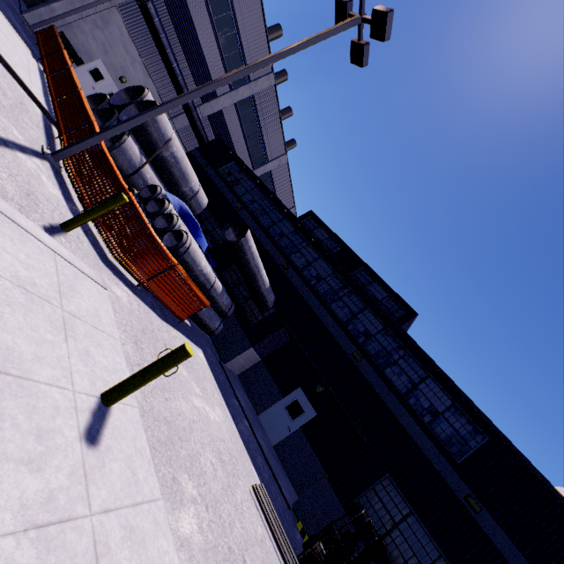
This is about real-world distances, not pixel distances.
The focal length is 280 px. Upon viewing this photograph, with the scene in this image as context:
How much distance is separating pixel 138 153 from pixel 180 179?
2621 mm

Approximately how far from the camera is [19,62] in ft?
30.1

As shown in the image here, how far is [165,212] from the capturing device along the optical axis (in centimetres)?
1105

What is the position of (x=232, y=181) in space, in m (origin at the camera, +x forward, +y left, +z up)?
(20.72, 3.66, 7.41)

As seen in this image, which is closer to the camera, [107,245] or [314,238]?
[107,245]

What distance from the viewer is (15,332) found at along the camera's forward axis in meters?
2.88

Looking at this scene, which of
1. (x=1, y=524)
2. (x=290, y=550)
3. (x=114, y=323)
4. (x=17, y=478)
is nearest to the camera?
(x=1, y=524)

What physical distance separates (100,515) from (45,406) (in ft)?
3.75

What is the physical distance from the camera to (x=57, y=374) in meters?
3.10

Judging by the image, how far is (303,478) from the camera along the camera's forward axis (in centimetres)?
1215

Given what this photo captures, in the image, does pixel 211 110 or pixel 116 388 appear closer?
pixel 116 388

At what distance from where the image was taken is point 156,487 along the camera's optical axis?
3.58 metres

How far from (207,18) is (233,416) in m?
26.3

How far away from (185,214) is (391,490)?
1354 cm

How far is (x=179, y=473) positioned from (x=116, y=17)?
25823 millimetres

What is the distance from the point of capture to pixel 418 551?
911cm

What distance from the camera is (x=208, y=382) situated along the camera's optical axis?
30.2 feet

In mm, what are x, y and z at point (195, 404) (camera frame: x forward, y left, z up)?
(6992, 2152, -3026)

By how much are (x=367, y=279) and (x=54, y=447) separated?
56.7ft

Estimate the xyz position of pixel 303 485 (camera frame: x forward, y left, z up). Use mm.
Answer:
(12016, -920, -8655)

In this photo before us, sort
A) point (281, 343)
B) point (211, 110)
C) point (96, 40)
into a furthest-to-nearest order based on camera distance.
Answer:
1. point (211, 110)
2. point (96, 40)
3. point (281, 343)

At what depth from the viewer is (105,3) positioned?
682 inches

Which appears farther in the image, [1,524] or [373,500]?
[373,500]
